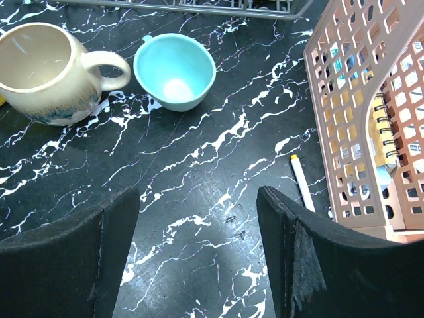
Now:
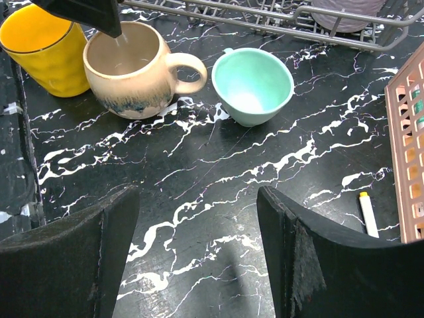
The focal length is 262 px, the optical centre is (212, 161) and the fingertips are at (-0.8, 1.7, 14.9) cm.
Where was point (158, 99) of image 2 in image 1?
[85, 102]
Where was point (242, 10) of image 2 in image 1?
out of view
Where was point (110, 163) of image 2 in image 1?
[53, 174]
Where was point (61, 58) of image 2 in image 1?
out of view
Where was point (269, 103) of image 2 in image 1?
[197, 86]
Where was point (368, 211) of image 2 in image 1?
[299, 171]
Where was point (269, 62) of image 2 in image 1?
[189, 46]
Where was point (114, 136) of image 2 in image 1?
[49, 145]
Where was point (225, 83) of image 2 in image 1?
[151, 74]
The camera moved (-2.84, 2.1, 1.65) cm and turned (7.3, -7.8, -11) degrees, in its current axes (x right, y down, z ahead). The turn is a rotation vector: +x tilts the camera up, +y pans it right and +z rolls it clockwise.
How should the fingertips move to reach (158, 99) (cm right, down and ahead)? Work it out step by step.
Match in image 1: (85, 102)
Lens distortion: small
With the camera's turn undone = (85, 102) rotated by (-7.3, 7.8, 11) degrees = (138, 120)
Shift in y = 120 - 99 = 21 px
Pixels from centre = 120 - 161 = -41 px
Depth = (focal length · move down - pixels from centre · move ahead) / shift = (262 · 2.1 - (-41) · 1.65) / 21 = (550.2 - (-67.65)) / 21 = 617.85 / 21 = 29.4 cm
Right of the camera = (x - centre x) · depth / focal length = (158 - 212) · 29.4 / 262 = -6.1 cm
Down from the camera = (y - centre y) · depth / focal length = (99 - 161) · 29.4 / 262 = -7.0 cm
From the fingertips = (right, down, depth) - fingertips = (-6.1, -7.0, 29.4) - (-0.8, 1.7, 14.9) = (-5.3, -8.7, 14.5) cm
Between the fingers? no
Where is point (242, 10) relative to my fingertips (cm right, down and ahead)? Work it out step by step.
Match in image 1: out of view, so can't triangulate
Depth by eye ≈ 30.6 cm
Right of the camera ≈ 3.6 cm
Down from the camera ≈ -17.9 cm
From the fingertips = (right, down, depth) - fingertips = (3.6, -17.9, 30.6) - (-0.8, 1.7, 14.9) = (4.4, -19.6, 15.7) cm
Between the fingers? no
